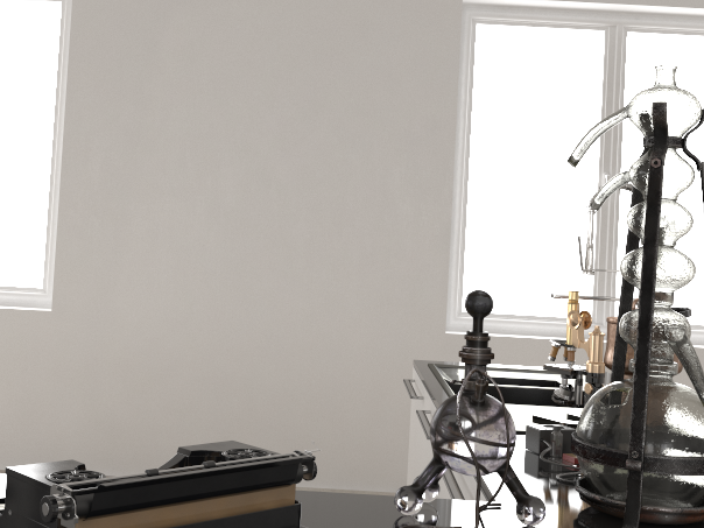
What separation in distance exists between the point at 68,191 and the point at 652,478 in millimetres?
4413

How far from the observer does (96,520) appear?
110 centimetres

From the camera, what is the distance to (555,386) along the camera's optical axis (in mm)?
3145

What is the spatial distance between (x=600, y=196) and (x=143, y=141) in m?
4.09

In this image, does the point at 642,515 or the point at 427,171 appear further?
the point at 427,171

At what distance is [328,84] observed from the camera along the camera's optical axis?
5350 mm

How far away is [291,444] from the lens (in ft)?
17.7

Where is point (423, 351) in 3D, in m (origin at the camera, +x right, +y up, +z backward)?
(0.37, -0.45, -5.38)

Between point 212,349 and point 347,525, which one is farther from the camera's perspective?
point 212,349

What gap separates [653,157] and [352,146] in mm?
3942

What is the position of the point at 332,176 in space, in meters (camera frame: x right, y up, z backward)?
(-0.10, 0.46, -5.36)

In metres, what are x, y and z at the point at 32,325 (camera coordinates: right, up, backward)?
(-1.66, -0.32, -5.37)

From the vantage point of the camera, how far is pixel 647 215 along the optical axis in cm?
146

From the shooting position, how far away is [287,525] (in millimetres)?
1270

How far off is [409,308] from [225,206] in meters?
1.09

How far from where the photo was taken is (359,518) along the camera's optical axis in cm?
140

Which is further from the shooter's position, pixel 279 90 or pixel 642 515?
pixel 279 90

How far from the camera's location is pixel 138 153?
5354 mm

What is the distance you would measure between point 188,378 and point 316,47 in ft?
6.07

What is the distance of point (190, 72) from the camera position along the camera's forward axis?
535cm

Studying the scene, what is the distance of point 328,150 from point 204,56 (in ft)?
2.68
